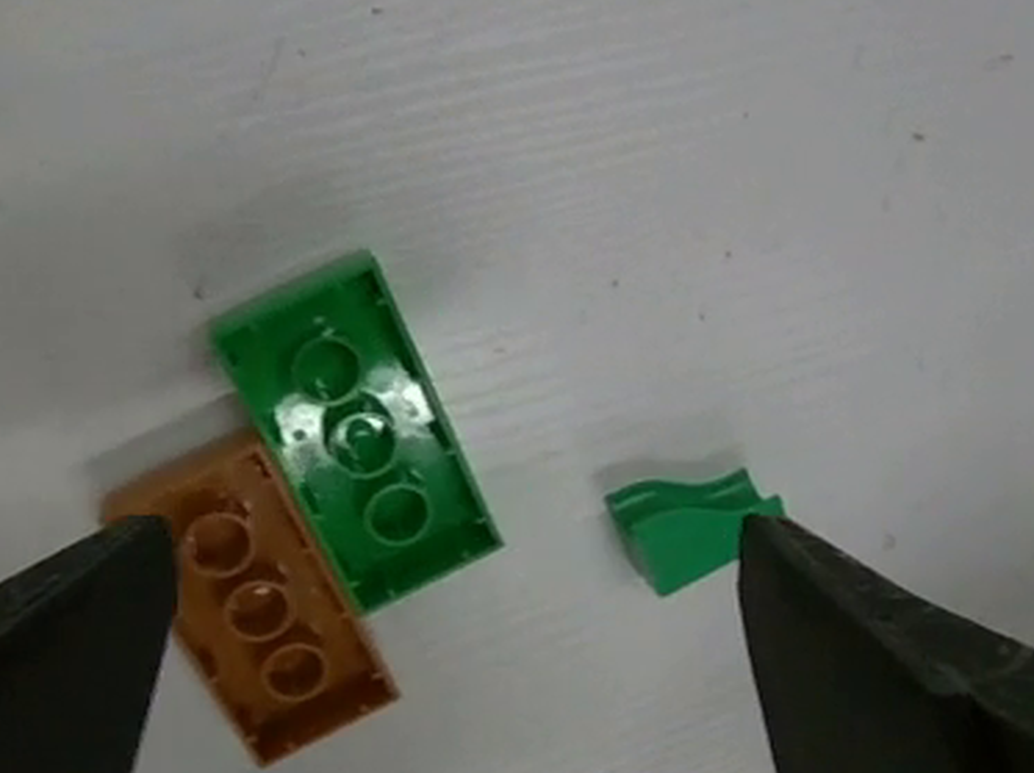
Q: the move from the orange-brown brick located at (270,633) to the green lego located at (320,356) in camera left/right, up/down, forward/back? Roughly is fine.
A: right: 0.01 m; up: 0.05 m; back: 0.01 m
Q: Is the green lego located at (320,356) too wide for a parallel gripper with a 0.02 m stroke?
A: yes
